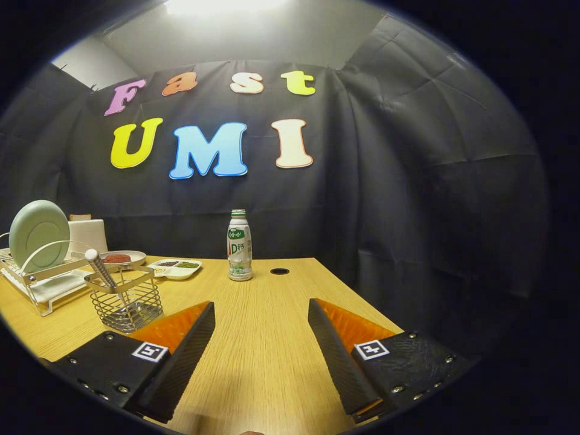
am i right that the surface at (135, 172) is further from camera than the white divided tray
It may not be in the frame, in which case answer "N/A".
Yes.
Point to the bottle, then give the depth in metres. It may not be in the frame, in which case answer "N/A".
(240, 245), 0.470 m
what is distance of the surface at (182, 247) to the camera
(in metres) Reply in plain English.
The depth of the surface at (182, 247) is 0.710 m.
Point to a small dish. It may not be in the frame, in which case answer "N/A".
(122, 258)
